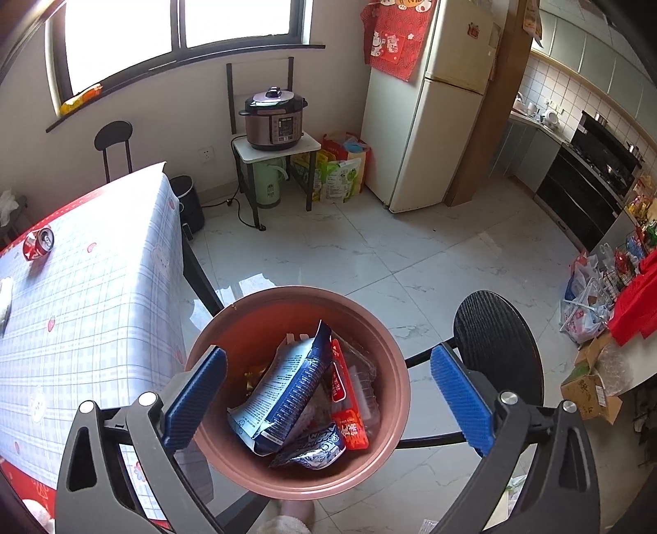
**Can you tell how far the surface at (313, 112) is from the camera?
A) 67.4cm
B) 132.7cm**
B

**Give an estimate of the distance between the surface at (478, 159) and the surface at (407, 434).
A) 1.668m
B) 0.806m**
A

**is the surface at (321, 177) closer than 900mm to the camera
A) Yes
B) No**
B

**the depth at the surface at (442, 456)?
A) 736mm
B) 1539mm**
A

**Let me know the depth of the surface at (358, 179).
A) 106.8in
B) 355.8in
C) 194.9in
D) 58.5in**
D

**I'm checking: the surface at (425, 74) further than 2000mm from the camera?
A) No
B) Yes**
A

